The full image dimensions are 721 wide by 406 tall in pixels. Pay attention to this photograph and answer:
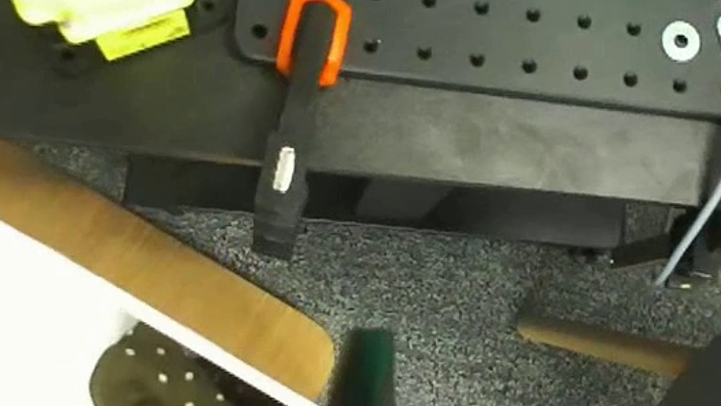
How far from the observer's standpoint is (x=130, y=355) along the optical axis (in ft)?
1.716

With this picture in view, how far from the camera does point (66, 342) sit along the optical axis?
0.564 metres

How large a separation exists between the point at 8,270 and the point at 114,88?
14.2 cm

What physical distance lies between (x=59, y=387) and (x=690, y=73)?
0.371 m

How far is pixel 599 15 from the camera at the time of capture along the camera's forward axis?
47.9cm

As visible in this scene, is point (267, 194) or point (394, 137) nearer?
point (267, 194)

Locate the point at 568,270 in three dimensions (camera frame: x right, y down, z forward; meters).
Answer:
(0.272, 0.089, 1.292)

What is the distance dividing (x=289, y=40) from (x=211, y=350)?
143 millimetres

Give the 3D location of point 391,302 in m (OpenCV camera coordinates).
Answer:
(0.041, 0.126, 1.274)

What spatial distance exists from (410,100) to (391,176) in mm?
37

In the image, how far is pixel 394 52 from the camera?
47.2 cm

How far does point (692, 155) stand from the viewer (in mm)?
487

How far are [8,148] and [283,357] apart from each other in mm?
195

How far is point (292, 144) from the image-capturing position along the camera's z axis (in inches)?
17.00

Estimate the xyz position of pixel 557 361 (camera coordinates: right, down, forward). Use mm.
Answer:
(255, 205, 1275)

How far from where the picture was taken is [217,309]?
1.966 feet

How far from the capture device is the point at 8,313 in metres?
0.560

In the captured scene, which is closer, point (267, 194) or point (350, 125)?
point (267, 194)

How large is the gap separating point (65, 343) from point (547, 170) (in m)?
0.278

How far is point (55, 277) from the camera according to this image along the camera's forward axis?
559mm
